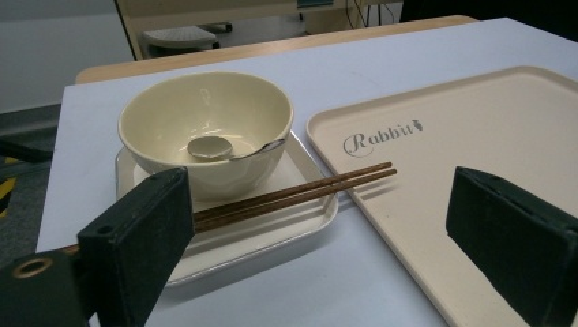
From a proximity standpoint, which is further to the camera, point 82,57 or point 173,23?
point 173,23

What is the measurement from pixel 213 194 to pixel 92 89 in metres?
0.264

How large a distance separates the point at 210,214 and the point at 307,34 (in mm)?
2076

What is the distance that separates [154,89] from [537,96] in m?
0.447

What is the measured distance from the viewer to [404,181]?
254mm

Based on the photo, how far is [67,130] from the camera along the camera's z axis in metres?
0.291

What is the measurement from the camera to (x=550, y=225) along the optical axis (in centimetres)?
6.2

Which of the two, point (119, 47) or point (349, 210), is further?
point (119, 47)

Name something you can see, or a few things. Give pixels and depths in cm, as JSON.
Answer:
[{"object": "beige tray", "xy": [479, 136], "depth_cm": 30.4}]

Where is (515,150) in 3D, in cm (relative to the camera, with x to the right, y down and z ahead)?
(22.6, -1.2, 29.1)

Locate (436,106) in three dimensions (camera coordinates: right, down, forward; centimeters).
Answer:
(17.4, -6.5, 34.3)

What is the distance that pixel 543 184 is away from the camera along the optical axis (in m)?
0.258

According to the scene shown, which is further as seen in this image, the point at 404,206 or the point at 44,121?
the point at 44,121

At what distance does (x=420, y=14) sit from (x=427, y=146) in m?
1.391

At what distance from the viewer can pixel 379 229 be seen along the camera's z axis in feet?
0.693

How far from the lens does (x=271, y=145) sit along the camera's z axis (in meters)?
0.183

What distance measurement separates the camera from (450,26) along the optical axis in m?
0.560

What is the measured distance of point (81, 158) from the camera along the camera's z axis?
0.263 m
